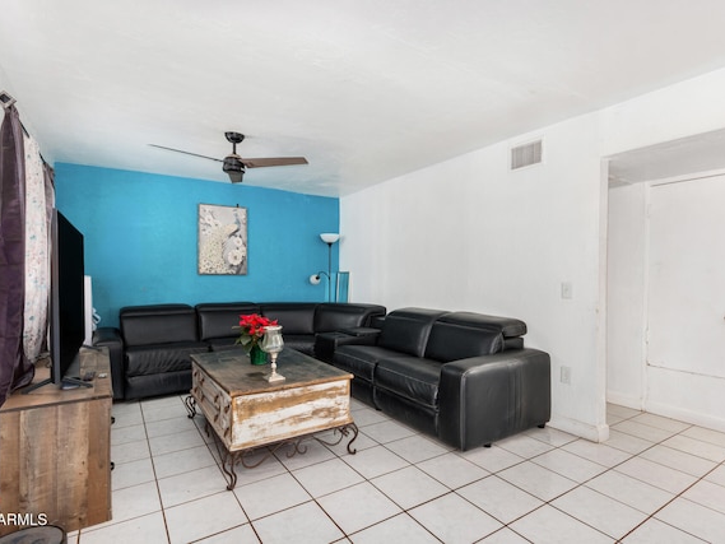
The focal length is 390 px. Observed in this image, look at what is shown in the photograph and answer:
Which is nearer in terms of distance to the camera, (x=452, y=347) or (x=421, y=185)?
(x=452, y=347)

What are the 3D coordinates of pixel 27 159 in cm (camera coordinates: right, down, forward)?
(-182, -61, 215)

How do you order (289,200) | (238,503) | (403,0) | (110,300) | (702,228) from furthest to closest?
(289,200), (110,300), (702,228), (238,503), (403,0)

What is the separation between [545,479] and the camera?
94.0 inches

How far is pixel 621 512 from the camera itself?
206 cm

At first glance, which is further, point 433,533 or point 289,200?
point 289,200

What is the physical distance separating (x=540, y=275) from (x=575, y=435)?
4.19 ft

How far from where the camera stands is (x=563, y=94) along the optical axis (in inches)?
106

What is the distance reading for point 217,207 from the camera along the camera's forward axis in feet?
17.0

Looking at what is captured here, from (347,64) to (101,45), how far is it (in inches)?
51.8

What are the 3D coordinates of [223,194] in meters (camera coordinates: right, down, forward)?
(-1.85, -1.04, 5.25)

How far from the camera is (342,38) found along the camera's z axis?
2035 millimetres

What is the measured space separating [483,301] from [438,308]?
629 millimetres

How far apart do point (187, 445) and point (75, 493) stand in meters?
0.99

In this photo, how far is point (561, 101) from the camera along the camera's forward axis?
279 centimetres

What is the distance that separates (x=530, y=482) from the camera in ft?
7.73

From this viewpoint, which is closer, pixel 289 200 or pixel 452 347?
pixel 452 347

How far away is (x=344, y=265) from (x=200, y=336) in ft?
7.77

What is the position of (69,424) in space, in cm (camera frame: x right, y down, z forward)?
(-138, 72, 186)

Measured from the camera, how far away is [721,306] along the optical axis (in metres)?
3.21

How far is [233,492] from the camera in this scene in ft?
7.31

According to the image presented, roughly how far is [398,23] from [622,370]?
3.74 meters

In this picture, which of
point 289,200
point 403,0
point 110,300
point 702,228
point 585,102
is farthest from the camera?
point 289,200
